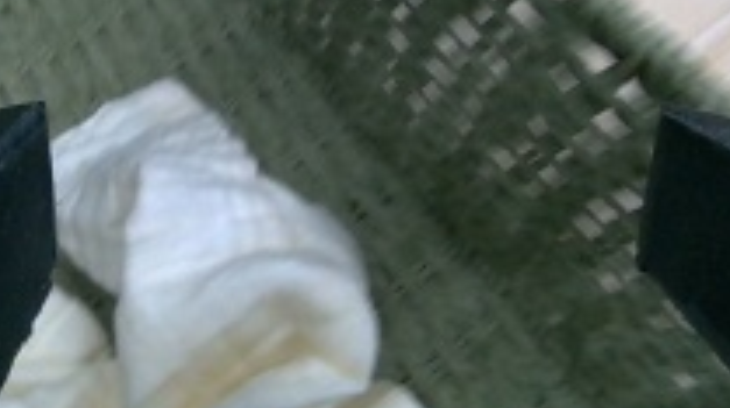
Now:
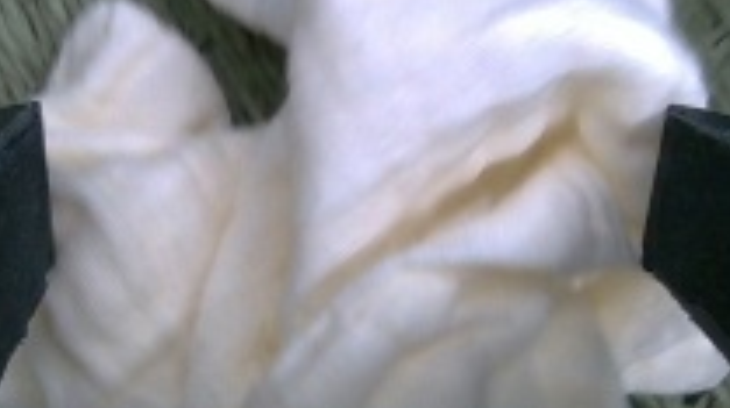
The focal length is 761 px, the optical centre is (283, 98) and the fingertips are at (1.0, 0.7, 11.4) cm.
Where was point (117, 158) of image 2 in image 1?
[40, 384]
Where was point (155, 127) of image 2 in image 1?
[63, 361]
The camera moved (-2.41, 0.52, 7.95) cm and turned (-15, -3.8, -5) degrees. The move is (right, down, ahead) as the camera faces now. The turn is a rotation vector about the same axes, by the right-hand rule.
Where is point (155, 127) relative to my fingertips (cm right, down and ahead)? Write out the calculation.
In image 1: (63, 361)
Lens distortion: small
Corrected for the turn = (63, 361) rotated by (15, 3.8, 5) degrees = (114, 133)
Shift in x = 114 - 155 = -41 px
Pixels from centre = 114 - 283 = -169 px
Depth = (focal length * move right - pixels from centre * move ahead) / shift = (761 * (-2.41) - (-169) * 7.95) / (-41) = (-1834.01 - (-1343.55)) / (-41) = -490.46 / (-41) = 12.0 cm
Right of the camera = (x - centre x) * depth / focal length = (155 - 283) * 12.0 / 761 = -2.0 cm
Down from the camera = (y - centre y) * depth / focal length = (127 - 98) * 12.0 / 761 = 0.5 cm
From the fingertips = (right, down, depth) - fingertips = (-2.0, 0.5, 12.0) - (1.0, 0.7, 11.4) = (-3.0, -0.2, 0.6) cm
Is that point where the fingertips would close? maybe
